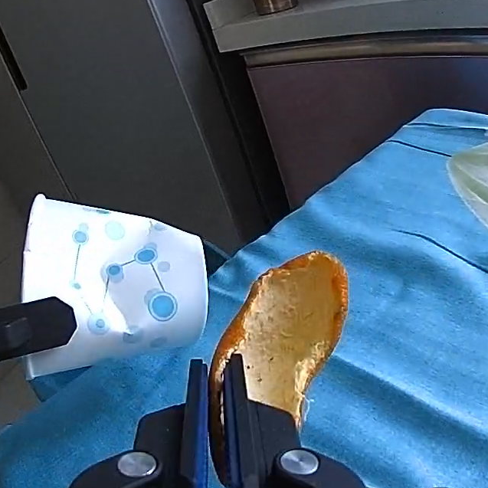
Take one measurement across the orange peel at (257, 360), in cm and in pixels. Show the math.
Real size ≈ 2.8 cm
Opposite edges: (217, 342), (310, 384)
Size in the image = √((310 - 217)² + (384 - 342)²) = 102 px
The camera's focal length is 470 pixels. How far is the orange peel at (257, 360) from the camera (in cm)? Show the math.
Depth = focal length × real size / size in the image = 470 × 2.8 / 102 = 12.9 cm
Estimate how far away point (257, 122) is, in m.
0.794
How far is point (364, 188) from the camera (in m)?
0.318
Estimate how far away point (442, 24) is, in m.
0.457
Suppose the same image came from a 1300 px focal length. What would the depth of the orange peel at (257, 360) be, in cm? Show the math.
Depth = focal length × real size / size in the image = 1300 × 2.8 / 102 = 35.7 cm
